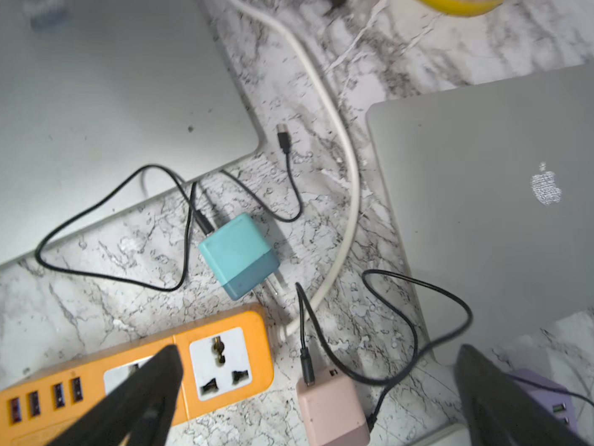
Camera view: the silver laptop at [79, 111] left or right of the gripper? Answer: left
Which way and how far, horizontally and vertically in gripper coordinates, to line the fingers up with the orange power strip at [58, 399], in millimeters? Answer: 153 mm to the left; 79 mm down
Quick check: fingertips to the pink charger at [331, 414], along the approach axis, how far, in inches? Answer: about 2.0 in
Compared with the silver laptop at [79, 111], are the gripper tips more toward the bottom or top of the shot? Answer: bottom
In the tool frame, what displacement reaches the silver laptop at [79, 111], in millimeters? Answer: 180 mm to the left; 53 mm up; 150 mm forward
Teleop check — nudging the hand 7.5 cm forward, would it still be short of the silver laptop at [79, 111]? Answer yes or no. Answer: yes
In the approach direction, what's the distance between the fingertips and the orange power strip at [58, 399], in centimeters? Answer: about 3.5 cm
